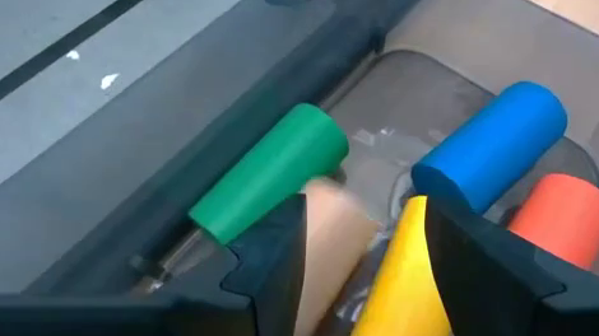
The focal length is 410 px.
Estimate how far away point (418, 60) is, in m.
0.214
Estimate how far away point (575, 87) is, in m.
0.207
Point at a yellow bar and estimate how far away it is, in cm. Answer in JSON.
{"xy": [400, 295], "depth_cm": 12.8}
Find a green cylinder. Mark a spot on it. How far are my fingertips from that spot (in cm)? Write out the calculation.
Where the fingertips would meet: at (368, 220), depth ≈ 11.0 cm
Green cylinder: at (269, 173), depth ≈ 14.8 cm
Ahead = object depth - fingertip depth = 14.8 - 11.0 = 3.8 cm
Right of the fingertips ≈ -3.2 cm
Down from the fingertips ≈ -1.0 cm
Distance = √(ahead² + right² + down²) = √(3.8² + (-3.2)² + (-1.0)²) = 5.1 cm
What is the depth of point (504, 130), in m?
0.155
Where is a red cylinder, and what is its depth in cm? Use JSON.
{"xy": [562, 218], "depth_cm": 14.1}
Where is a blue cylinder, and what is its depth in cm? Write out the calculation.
Pixel: (488, 149)
Edges: (465, 122), (520, 179)
Apparent size = √((520 - 465)² + (179 - 122)²) = 79 px
Real size ≈ 3.0 cm
Distance = focal length · real size / apparent size = 410 · 3.0 / 79 = 15.6 cm
